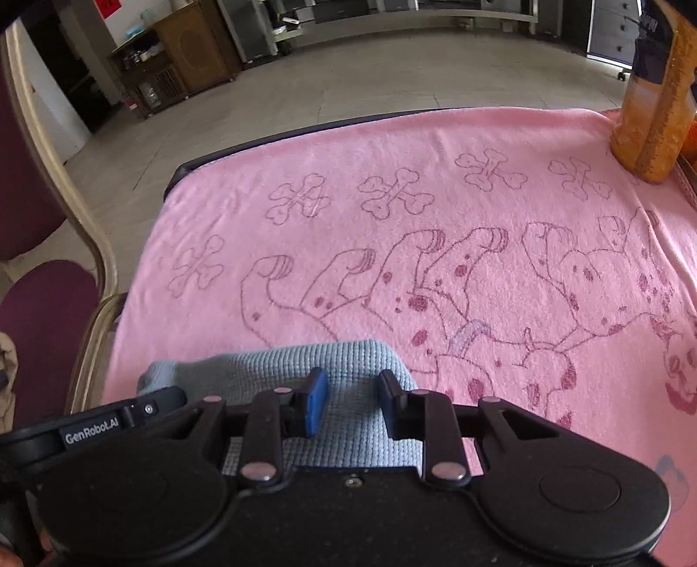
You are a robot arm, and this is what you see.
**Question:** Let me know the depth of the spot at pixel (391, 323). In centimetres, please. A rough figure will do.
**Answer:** 22 centimetres.

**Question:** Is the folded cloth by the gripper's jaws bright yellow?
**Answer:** No, it's grayish blue.

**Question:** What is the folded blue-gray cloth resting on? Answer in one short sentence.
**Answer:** It is resting on a pink cloth with cartoon dog drawings, spread over a table.

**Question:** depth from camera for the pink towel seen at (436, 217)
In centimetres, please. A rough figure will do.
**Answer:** 26 centimetres.

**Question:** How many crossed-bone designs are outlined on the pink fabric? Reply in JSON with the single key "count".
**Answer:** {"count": 5}

